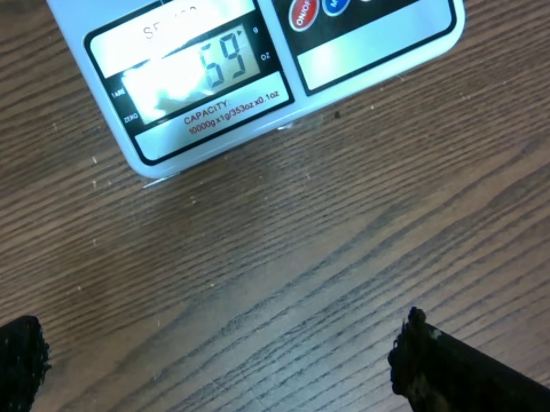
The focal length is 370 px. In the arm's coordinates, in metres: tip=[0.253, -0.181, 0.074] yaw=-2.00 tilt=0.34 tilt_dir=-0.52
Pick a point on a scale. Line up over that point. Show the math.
Scale: at (193, 115)
Where the gripper would land: (221, 256)
Gap right in the image: about -0.013 m
Gap up in the image: about 0.064 m
Image right, in the arm's axes = (cos(yaw), sin(yaw)) = (cos(-2.00), sin(-2.00)) = (-0.416, -0.909)
Image up, in the arm's axes = (-sin(yaw), cos(yaw)) = (0.909, -0.416)
Move = gap right * image right + gap up * image up = -0.013 * (-0.416, -0.909) + 0.064 * (0.909, -0.416) = (0.064, -0.015) m
Target = tip + move = (0.253, -0.181) + (0.064, -0.015) = (0.317, -0.196) m
Length of the move = sqrt(0.064^2 + (-0.015)^2) = 0.066 m
Lined up to begin with (within 0.02 m)? 0.066 >= 0.02, so no
